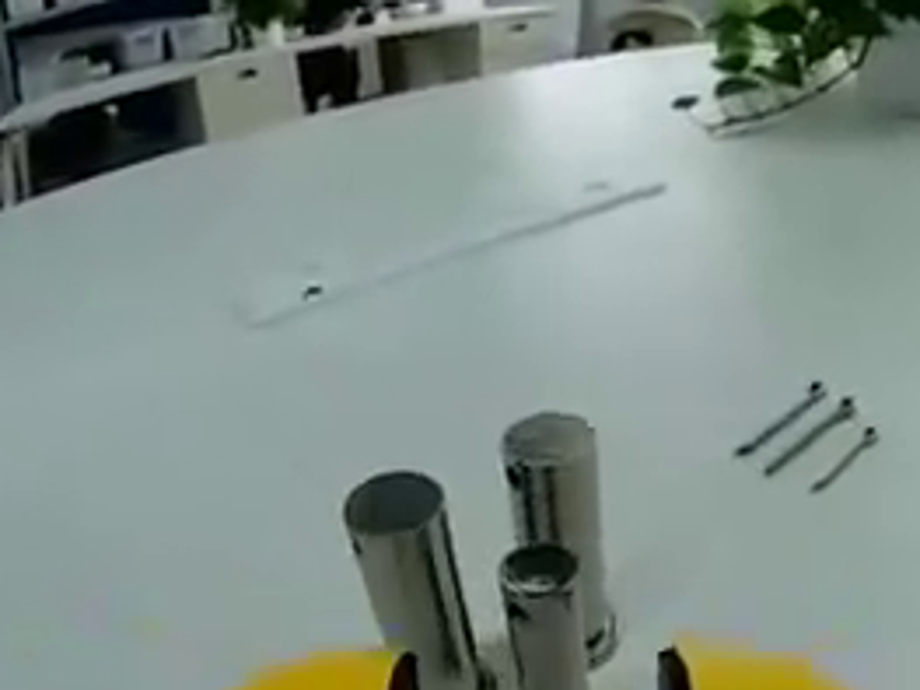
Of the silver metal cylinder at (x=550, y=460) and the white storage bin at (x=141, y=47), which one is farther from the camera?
the white storage bin

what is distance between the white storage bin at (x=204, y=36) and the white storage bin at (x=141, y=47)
about 47.4 cm

